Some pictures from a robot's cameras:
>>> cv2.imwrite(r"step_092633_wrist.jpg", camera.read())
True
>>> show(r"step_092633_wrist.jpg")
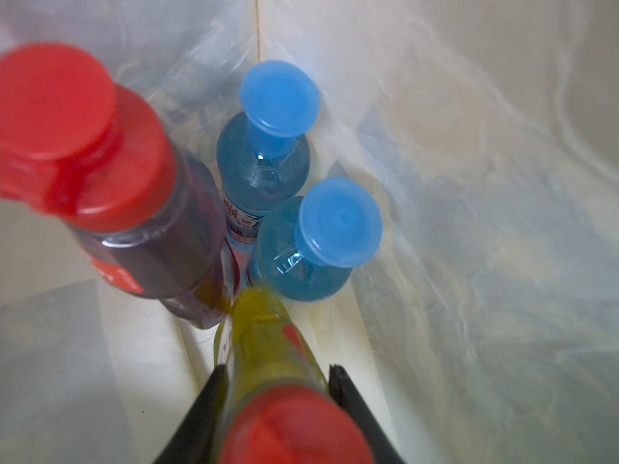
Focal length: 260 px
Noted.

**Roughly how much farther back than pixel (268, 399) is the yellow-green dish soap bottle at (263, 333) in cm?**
3.0

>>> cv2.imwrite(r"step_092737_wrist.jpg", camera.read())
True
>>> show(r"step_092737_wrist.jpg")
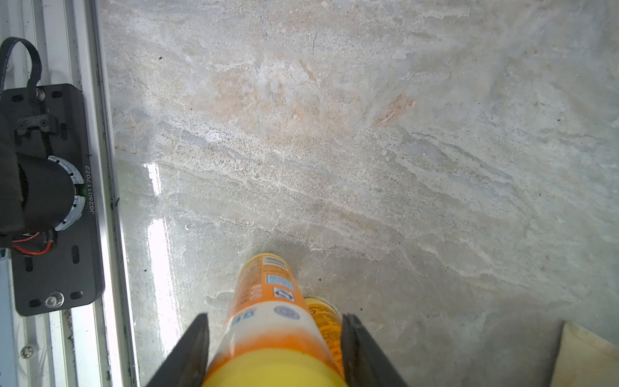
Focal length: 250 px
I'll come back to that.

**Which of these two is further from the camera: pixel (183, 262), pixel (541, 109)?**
pixel (541, 109)

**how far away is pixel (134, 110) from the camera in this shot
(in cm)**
23.9

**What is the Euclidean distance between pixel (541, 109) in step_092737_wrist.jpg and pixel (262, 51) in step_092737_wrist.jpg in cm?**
34.8

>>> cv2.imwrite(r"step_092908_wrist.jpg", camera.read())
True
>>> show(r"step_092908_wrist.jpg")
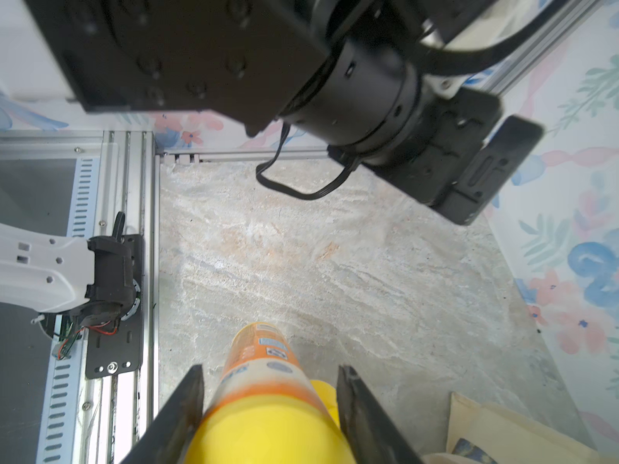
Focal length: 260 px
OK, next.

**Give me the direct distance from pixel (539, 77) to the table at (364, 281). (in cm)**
50.5

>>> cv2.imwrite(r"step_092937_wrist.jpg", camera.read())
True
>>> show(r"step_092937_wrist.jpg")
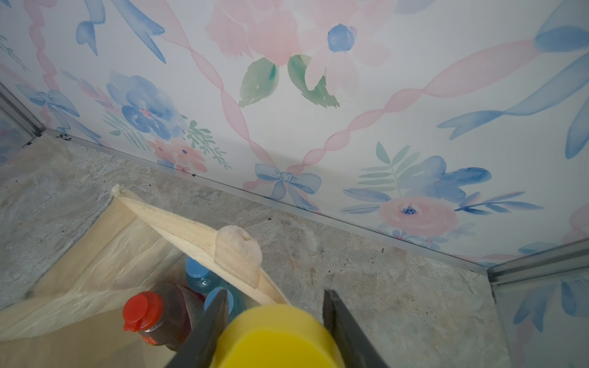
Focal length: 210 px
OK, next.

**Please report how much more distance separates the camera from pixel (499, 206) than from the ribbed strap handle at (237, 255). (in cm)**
20.3

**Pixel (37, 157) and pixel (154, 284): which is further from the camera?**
pixel (37, 157)

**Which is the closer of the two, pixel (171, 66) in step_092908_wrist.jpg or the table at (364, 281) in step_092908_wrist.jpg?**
pixel (171, 66) in step_092908_wrist.jpg

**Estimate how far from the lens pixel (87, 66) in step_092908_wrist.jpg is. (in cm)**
6.7

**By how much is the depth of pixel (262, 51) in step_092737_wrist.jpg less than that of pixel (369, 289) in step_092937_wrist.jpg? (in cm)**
13.6

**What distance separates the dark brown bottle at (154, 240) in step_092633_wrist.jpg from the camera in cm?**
6.1

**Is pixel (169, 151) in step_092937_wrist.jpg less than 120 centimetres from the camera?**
yes

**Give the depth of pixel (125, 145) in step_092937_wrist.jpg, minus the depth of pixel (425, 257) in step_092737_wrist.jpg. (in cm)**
21.8

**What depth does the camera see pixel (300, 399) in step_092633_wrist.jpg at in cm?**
6.0

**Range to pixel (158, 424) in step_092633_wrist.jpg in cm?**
18.2

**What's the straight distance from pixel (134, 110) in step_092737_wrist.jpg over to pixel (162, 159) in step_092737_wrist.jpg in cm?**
5.6

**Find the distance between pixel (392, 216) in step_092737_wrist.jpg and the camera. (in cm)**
29.5

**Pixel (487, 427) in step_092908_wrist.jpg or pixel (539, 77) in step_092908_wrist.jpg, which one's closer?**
pixel (487, 427) in step_092908_wrist.jpg

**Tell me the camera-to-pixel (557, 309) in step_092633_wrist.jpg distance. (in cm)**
7.9

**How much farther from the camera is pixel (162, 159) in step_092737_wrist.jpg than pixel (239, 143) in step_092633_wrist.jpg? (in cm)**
13.2

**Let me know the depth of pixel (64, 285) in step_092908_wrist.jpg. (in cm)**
21.9

